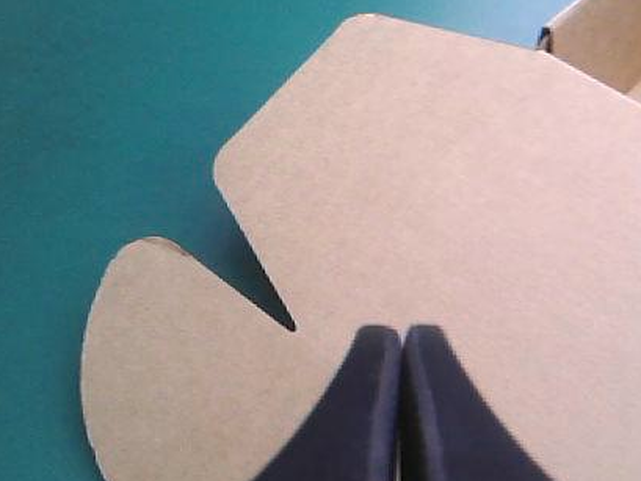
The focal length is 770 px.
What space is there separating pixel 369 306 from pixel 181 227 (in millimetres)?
144

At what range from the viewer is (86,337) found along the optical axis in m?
0.378

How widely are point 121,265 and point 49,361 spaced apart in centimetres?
5.3

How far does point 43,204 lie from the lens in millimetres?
430

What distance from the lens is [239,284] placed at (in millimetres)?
398

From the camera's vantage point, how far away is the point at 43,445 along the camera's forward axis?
0.356 m

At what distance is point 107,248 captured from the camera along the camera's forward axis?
1.353 ft

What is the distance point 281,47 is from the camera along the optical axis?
1.652 feet

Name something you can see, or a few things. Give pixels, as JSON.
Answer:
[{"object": "narrow V-shaped notch", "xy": [268, 304]}]

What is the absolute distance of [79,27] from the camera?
512 millimetres

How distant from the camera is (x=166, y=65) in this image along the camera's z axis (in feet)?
1.620

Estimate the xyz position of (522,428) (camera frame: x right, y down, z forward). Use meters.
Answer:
(0.072, 0.066, 0.276)

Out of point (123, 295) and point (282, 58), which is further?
point (282, 58)

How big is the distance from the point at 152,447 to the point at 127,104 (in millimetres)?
221

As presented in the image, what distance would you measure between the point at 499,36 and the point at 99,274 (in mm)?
298

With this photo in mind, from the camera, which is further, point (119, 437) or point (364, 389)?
point (119, 437)

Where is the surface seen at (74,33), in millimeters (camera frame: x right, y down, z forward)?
(-158, -134, 509)

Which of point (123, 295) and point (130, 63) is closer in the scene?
point (123, 295)
